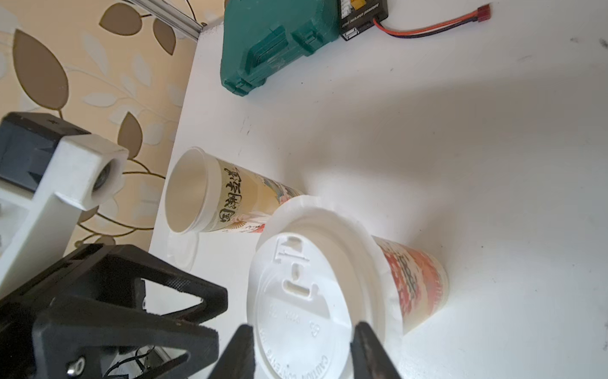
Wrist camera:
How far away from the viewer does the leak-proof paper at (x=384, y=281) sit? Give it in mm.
152 mm or so.
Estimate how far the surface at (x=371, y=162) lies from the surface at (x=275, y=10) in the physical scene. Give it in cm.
Roughly 29.1 cm.
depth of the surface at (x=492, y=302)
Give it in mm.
259 mm from the camera.
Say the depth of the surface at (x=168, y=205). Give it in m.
0.323 m or so.
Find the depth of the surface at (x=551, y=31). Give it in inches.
Roughly 10.4 in.
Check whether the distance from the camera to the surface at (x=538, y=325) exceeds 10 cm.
yes
